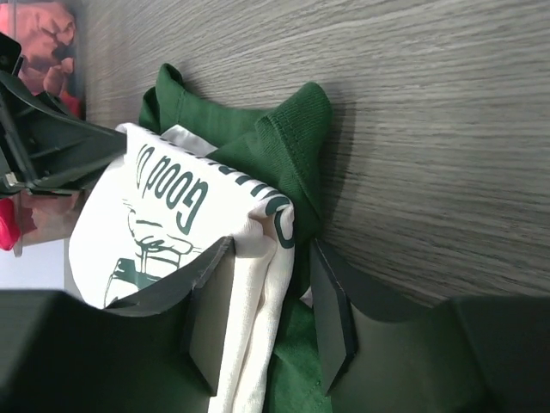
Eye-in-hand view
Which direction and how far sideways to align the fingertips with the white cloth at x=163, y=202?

6.0 centimeters to the left

